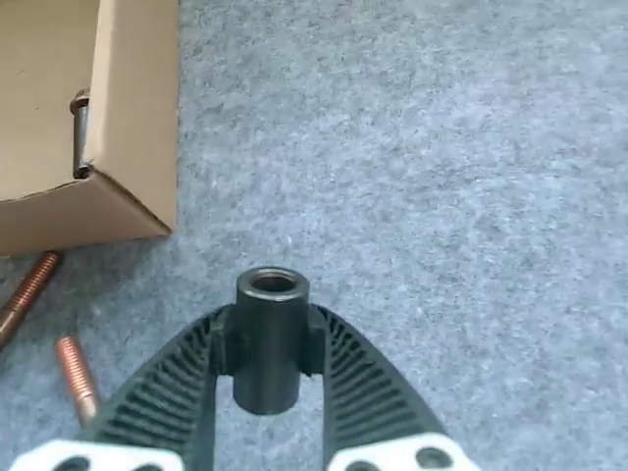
The real width of the upright sleeve is roughly 2 cm.
The z-distance from the camera to the upright sleeve is 11 cm.
The longest measurement of the upright sleeve is around 4 cm.
